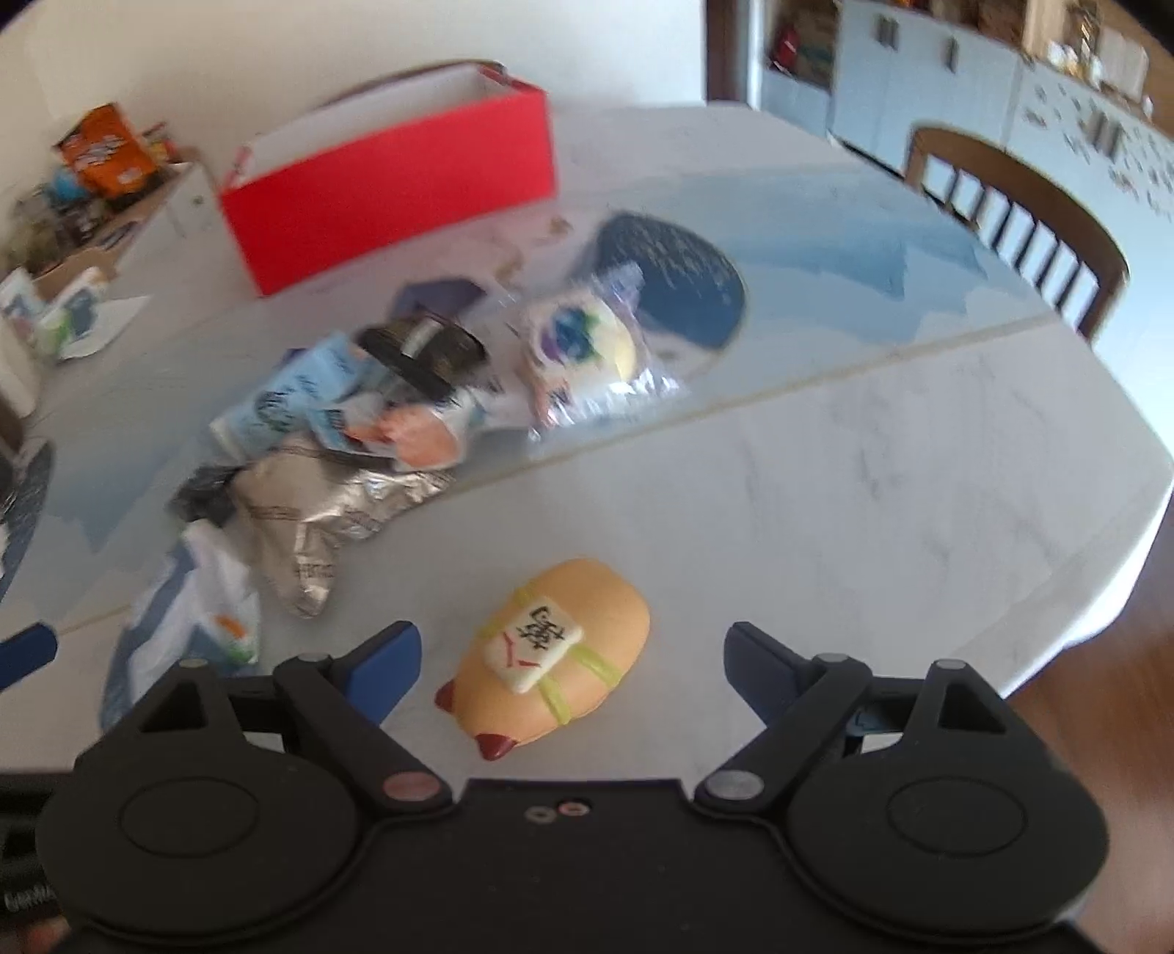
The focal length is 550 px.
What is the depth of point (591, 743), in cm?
18.7
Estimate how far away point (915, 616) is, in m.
0.200
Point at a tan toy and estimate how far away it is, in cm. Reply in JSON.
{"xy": [548, 657], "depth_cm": 16.0}
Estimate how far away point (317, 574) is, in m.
0.218
